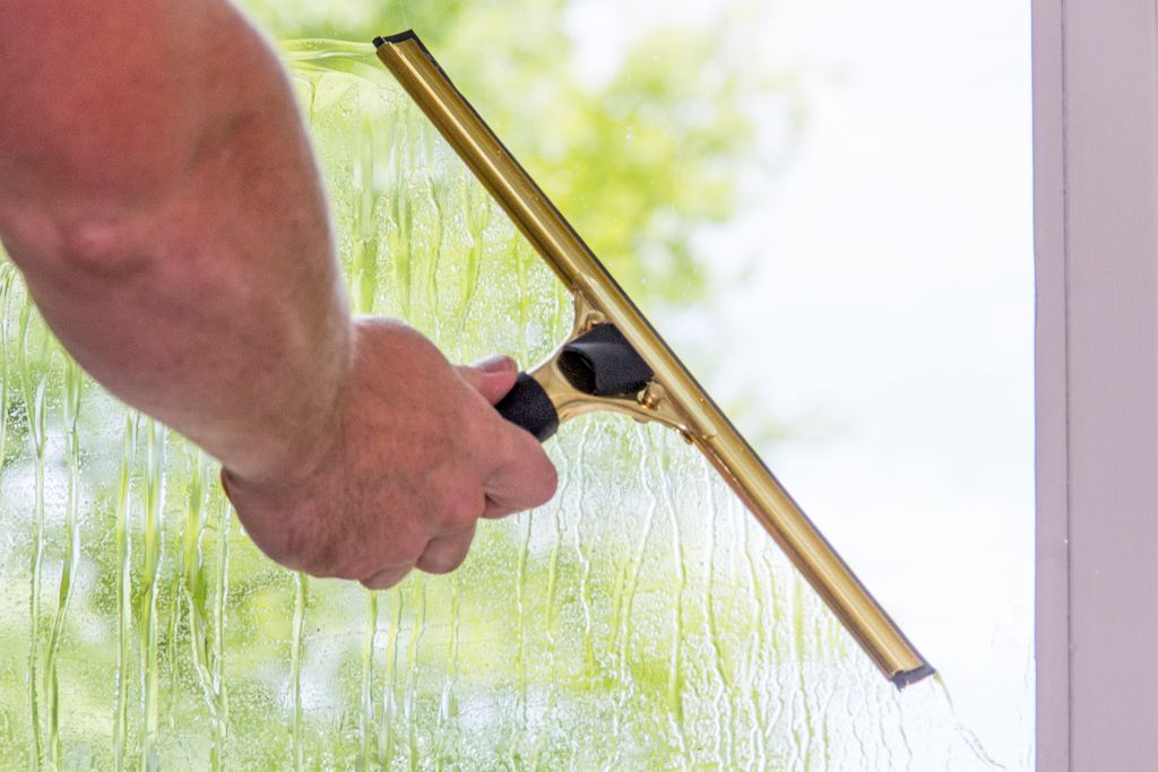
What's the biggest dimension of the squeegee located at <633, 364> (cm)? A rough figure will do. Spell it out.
Thirty-four centimetres

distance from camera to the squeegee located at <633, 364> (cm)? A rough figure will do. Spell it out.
Eighty-one centimetres

